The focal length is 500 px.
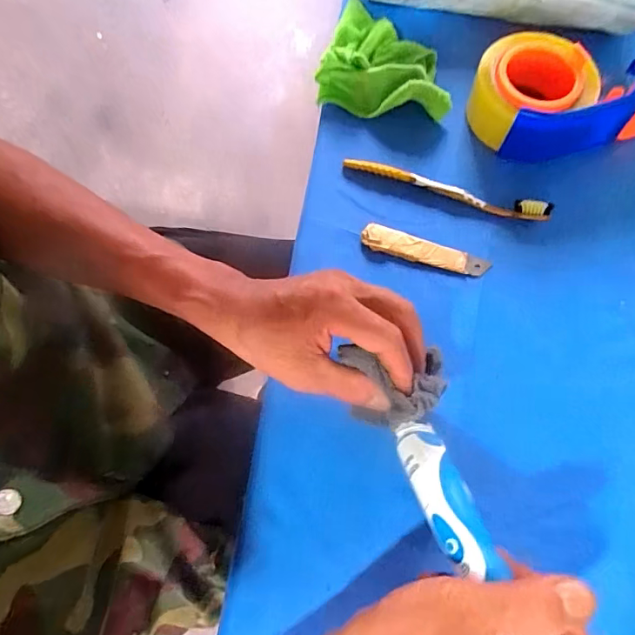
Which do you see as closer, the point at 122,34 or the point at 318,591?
the point at 318,591

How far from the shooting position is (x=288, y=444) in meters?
0.379

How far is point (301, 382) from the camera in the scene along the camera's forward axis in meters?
0.330

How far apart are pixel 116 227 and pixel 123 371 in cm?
13.6

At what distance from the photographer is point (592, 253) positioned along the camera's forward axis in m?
0.427

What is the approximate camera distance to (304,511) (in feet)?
1.215

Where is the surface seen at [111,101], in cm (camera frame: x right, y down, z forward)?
(-57.2, -60.1, 138.3)

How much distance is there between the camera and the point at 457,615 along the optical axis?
0.250m

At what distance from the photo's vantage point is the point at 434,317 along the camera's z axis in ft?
1.378

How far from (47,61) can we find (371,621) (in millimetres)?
1664

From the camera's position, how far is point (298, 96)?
1.293 meters

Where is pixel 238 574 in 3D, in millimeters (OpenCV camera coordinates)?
(-57, 185, 358)

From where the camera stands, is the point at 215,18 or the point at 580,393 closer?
the point at 580,393

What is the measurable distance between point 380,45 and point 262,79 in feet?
3.075

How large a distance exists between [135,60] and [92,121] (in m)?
0.210

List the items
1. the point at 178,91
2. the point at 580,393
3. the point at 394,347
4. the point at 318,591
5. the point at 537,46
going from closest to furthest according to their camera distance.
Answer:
the point at 394,347
the point at 318,591
the point at 580,393
the point at 537,46
the point at 178,91

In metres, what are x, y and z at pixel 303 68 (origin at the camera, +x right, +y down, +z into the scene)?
(-0.038, -0.660, 1.316)

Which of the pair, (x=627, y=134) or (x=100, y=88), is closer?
(x=627, y=134)

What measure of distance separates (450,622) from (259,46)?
141.8 cm

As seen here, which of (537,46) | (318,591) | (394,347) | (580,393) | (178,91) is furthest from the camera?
(178,91)

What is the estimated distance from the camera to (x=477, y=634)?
24.7 cm

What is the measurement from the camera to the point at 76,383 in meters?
0.393

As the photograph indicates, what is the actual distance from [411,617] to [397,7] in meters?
0.542
